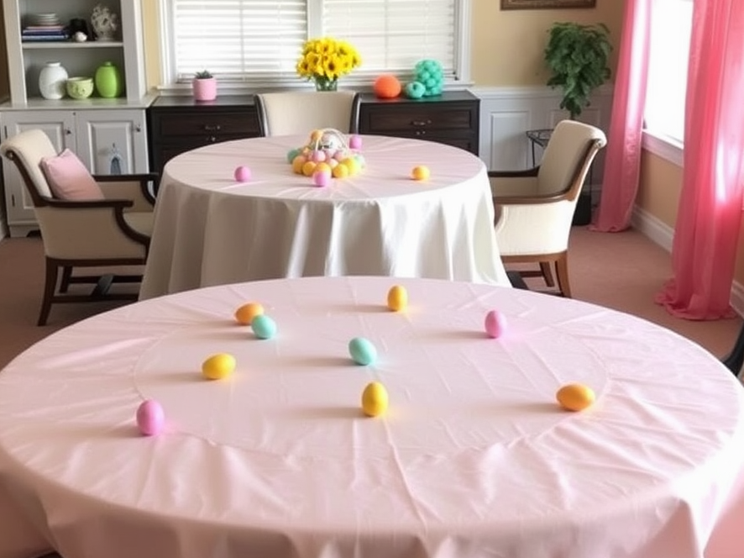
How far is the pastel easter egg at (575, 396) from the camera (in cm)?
174.3
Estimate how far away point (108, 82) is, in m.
5.723
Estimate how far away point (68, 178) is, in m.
4.383
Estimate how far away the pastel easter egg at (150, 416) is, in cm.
167.9
